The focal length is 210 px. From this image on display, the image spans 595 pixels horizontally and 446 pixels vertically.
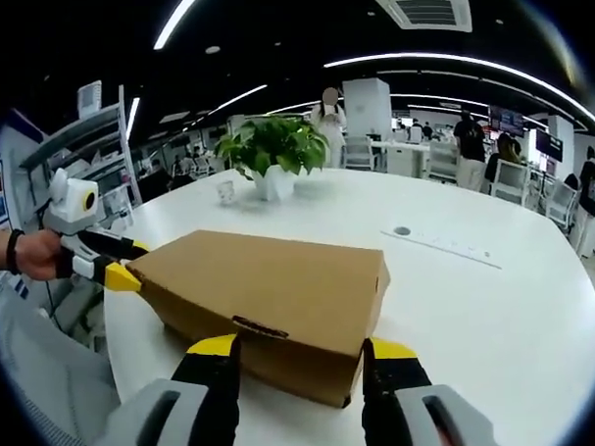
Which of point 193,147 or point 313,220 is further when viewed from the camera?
point 193,147

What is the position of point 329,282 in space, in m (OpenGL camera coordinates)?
(0.024, -0.044, -0.148)

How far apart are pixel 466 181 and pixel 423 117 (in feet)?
13.561

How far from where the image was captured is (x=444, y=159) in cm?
227.7

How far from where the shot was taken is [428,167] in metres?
2.487

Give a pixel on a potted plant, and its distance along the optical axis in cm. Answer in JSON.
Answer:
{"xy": [272, 152], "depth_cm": 60.4}

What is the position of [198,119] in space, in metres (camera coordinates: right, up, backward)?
(-2.901, 3.133, -5.082)

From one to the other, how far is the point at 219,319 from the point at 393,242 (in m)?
0.369

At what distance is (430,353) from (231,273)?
23.5 cm

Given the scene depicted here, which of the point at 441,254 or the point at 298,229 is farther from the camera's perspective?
the point at 298,229

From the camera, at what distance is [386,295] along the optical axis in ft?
0.877

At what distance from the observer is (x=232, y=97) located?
4763 millimetres

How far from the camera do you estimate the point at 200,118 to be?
16.768 feet

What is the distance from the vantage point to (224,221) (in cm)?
61.0

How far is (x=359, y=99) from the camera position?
461.9cm

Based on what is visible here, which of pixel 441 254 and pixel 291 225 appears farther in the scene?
pixel 291 225

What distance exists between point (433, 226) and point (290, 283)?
0.442m

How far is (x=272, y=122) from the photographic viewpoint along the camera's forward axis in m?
0.584
